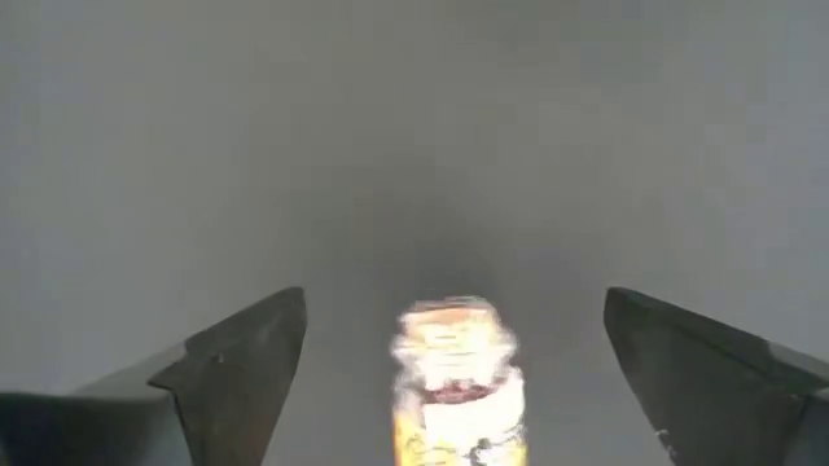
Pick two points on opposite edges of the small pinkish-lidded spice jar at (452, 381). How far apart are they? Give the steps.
Physical size ≈ 3.6 cm
Endpoints: (394, 382), (524, 380)
Size in the image = sqrt((524 - 394)^2 + (382 - 380)^2) = 130 px
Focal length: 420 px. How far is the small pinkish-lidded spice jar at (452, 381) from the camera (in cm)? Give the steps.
Distance = focal length * physical size / size in the image = 420 * 3.6 / 130 = 11.6 cm
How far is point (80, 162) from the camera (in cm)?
15.3
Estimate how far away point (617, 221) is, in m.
0.146
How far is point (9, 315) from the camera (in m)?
0.159
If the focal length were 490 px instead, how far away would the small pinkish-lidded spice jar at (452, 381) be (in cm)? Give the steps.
Distance = focal length * physical size / size in the image = 490 * 3.6 / 130 = 13.6 cm
